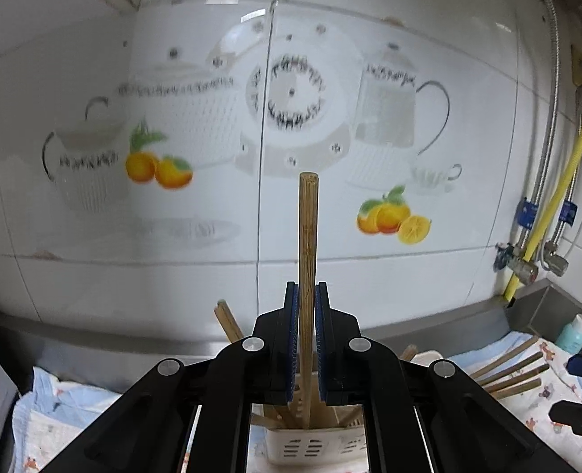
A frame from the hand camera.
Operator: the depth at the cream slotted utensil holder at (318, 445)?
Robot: It's about 8.3 inches away.
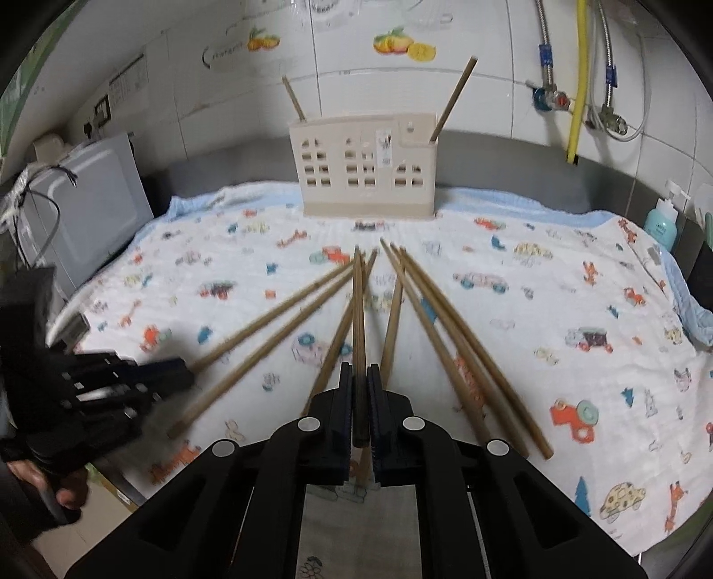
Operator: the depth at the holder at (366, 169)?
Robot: It's about 12.7 inches away.
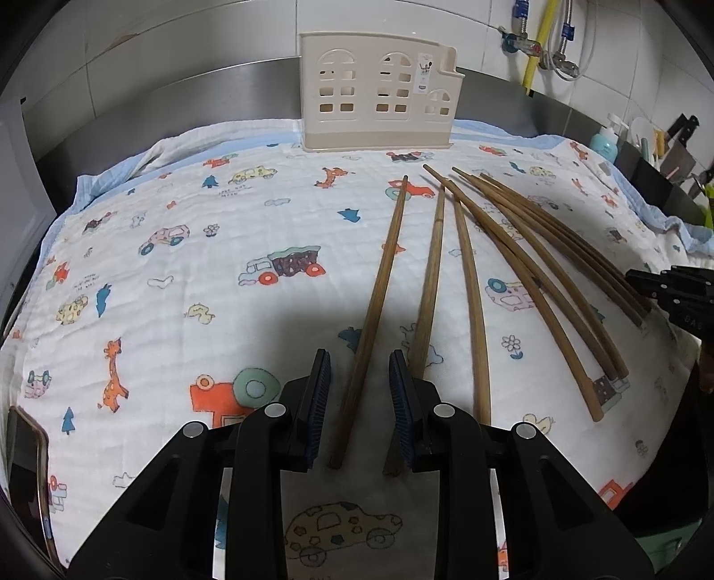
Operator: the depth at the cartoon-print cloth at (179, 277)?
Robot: It's about 6.2 inches away.
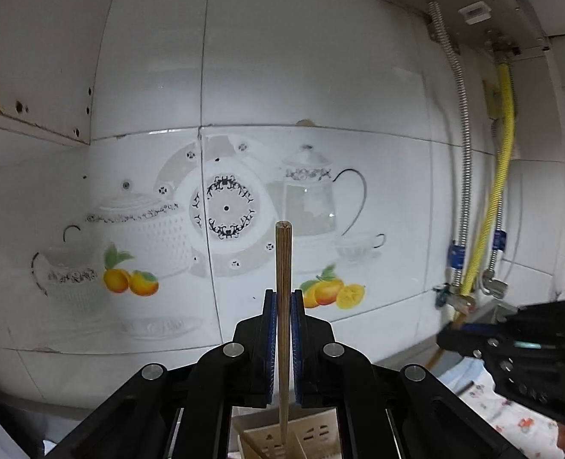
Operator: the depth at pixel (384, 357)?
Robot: It's about 15.6 inches away.
